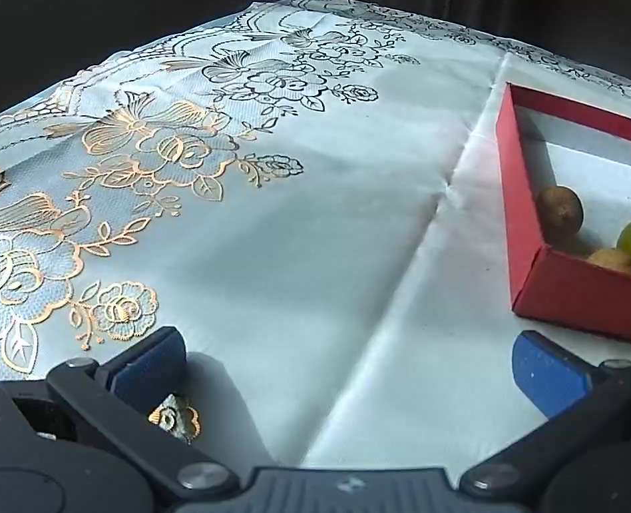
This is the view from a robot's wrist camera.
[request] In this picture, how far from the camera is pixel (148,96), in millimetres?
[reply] 302
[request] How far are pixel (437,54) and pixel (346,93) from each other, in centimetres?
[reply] 17
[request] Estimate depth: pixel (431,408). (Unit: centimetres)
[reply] 15
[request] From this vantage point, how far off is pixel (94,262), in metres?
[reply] 0.18
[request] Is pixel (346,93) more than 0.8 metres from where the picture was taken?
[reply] No.
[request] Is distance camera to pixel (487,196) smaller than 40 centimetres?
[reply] Yes.
